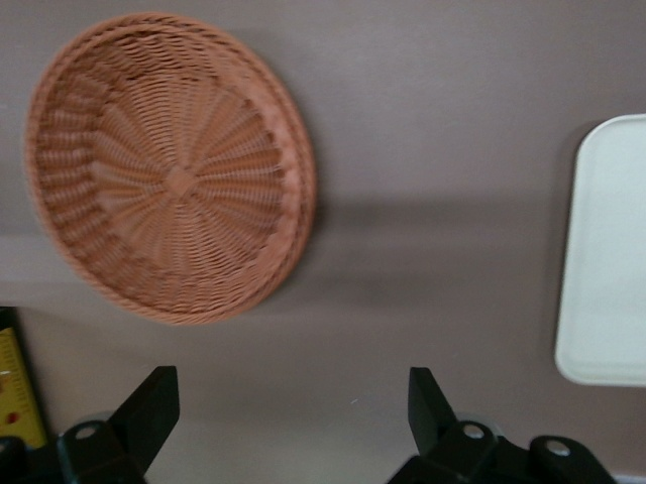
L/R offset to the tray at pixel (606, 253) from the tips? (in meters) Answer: 0.283 m right
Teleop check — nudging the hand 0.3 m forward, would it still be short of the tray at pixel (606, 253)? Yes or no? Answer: no
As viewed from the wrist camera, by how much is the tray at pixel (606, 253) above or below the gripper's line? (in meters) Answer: 0.011 m up
